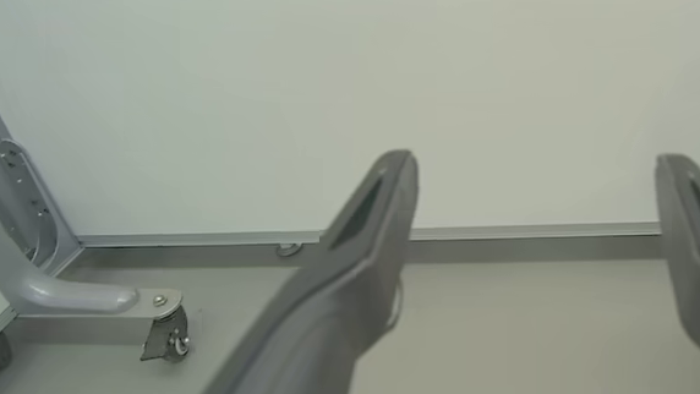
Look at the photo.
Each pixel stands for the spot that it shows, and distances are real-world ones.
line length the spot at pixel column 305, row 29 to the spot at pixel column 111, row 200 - 17.1 inches
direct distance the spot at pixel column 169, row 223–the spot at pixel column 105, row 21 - 12.1 inches
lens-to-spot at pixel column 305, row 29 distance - 28.6 inches
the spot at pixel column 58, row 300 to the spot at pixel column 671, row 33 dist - 33.1 inches
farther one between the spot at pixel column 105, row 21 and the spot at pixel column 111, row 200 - the spot at pixel column 111, row 200
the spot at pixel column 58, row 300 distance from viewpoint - 35.8 inches
